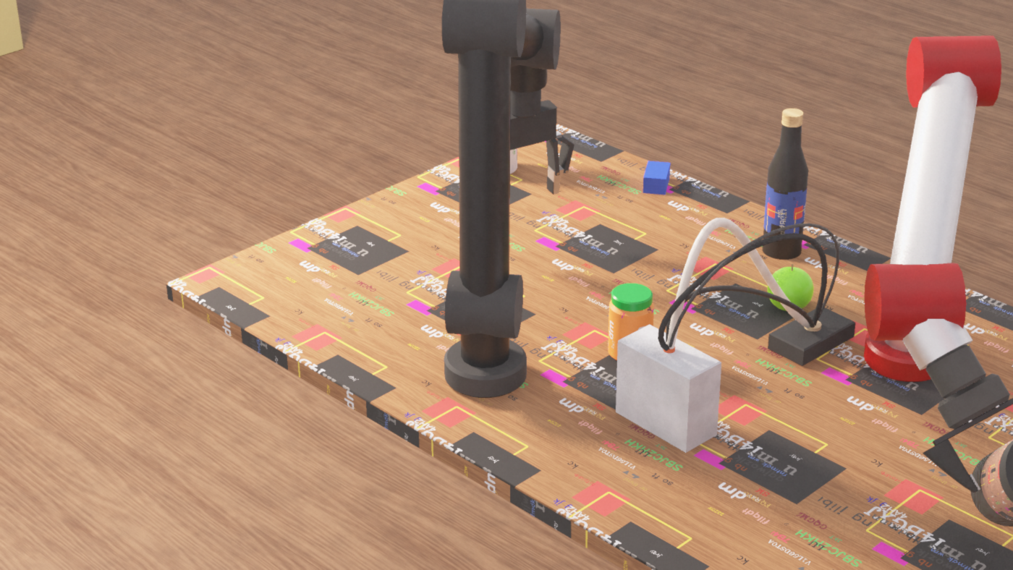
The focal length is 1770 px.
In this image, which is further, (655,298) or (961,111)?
(655,298)

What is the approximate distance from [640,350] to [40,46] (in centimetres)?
381.8

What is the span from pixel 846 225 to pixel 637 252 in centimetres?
192.5

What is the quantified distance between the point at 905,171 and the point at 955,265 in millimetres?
2876

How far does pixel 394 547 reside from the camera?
3.392 metres

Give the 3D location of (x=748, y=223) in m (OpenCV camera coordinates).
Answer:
(0.382, -0.098, 2.801)

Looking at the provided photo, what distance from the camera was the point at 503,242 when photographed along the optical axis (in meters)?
2.300

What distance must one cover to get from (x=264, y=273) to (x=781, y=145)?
31.36 inches

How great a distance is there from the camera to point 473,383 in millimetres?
2358

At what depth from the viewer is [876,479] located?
7.243 ft

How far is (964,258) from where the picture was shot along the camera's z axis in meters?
4.367

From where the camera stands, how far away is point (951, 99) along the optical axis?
2.114 m

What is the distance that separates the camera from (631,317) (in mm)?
2400

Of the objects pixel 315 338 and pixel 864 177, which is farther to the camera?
pixel 864 177

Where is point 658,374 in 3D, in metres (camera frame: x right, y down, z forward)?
(0.193, 0.113, 2.243)

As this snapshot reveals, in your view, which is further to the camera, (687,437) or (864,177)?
(864,177)

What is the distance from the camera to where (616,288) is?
2426mm
